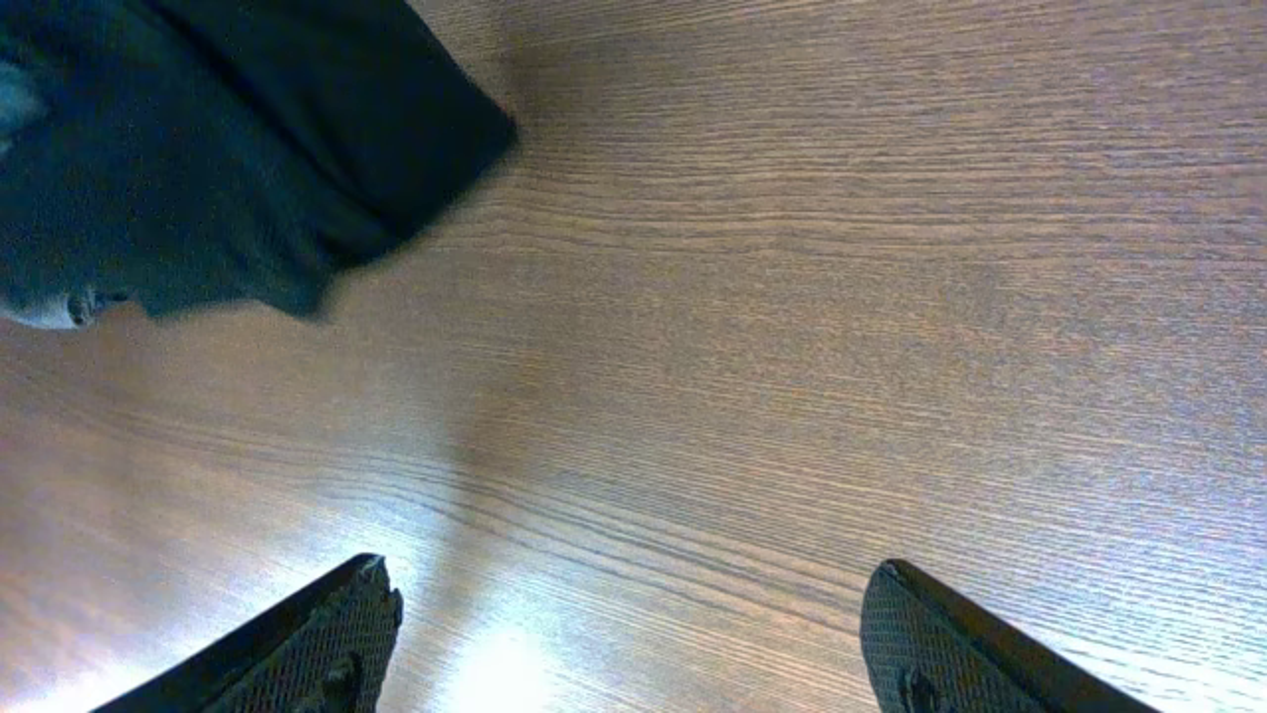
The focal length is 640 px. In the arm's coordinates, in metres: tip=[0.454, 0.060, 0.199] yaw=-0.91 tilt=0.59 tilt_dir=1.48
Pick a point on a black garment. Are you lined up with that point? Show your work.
Black garment: at (266, 131)
Where the gripper would land: (840, 420)
Error right in the picture ~ -0.169 m
Error up in the picture ~ 0.106 m
Picture right, in the arm's axes = (cos(yaw), sin(yaw)) = (cos(-0.91), sin(-0.91)) = (0.614, -0.790)
Picture up, in the arm's axes = (-sin(yaw), cos(yaw)) = (0.790, 0.614)
Move = error right * picture right + error up * picture up = -0.169 * (0.614, -0.790) + 0.106 * (0.790, 0.614) = (-0.020, 0.199) m
New position = tip + move = (0.454, 0.060) + (-0.020, 0.199) = (0.434, 0.259) m
Distance to move = sqrt((-0.020)**2 + 0.199**2) = 0.200 m
Lined up (within 0.02 m)? 0.200 >= 0.02, so no
